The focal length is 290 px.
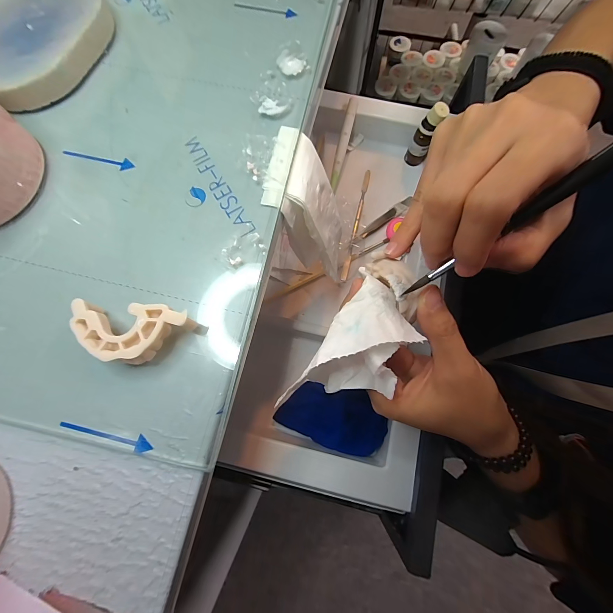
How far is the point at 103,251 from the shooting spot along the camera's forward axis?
169 millimetres

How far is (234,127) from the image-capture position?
0.19 meters

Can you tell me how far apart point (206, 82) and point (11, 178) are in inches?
5.13

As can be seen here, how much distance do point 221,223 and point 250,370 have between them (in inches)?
7.46

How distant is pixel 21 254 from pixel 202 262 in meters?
0.11

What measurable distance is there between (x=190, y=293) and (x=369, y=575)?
3.501 ft

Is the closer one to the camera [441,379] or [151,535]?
[151,535]

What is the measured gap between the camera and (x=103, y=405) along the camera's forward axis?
0.15 metres

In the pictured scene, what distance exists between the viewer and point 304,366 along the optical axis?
1.086ft

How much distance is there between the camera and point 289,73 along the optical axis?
194mm

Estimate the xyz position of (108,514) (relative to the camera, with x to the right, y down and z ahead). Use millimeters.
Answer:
(-95, 100, 140)

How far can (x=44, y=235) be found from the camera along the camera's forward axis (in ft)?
0.56

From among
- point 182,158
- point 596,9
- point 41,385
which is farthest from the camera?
point 596,9

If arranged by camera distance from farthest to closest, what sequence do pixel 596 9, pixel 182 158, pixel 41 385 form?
pixel 596 9 → pixel 182 158 → pixel 41 385

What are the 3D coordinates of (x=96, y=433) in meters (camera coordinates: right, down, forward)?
(-0.106, 0.064, 0.147)

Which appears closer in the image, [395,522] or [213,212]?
[213,212]

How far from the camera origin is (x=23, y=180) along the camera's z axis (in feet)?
0.54

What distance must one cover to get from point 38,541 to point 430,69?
1.04 metres

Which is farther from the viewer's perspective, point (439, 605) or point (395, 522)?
point (439, 605)

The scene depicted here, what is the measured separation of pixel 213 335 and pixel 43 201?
5.34 inches

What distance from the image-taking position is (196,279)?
0.538ft

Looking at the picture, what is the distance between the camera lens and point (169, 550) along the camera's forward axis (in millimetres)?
136

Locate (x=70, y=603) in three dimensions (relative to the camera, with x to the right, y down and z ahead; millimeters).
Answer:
(-108, 135, 133)
